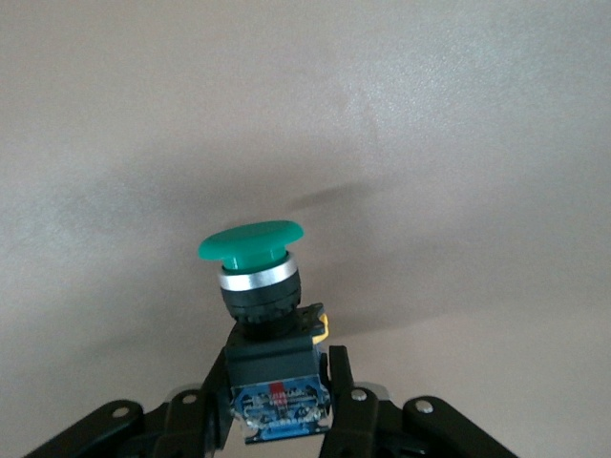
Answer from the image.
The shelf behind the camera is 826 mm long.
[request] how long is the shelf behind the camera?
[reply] 826 mm
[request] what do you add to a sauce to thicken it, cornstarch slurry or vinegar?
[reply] Cornstarch slurry
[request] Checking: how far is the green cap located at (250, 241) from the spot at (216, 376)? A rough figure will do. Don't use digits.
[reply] fifty millimetres
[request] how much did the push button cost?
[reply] Can't tell the price from a photo.
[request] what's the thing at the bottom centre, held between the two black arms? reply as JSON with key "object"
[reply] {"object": "push button switch"}
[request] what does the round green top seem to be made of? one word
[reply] Plastic
